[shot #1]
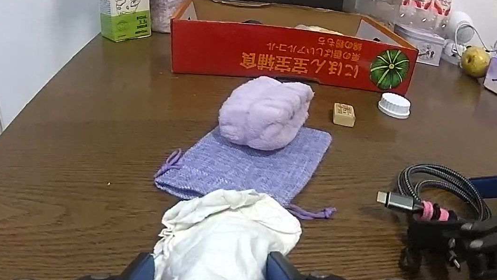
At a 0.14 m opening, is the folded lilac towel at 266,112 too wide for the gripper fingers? no
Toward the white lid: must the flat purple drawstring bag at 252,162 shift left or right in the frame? right
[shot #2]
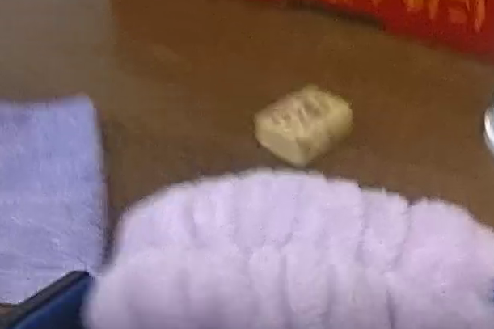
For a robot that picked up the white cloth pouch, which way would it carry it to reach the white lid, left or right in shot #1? right
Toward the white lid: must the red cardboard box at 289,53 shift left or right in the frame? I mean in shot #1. right
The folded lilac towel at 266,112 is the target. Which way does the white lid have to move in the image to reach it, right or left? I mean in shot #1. left
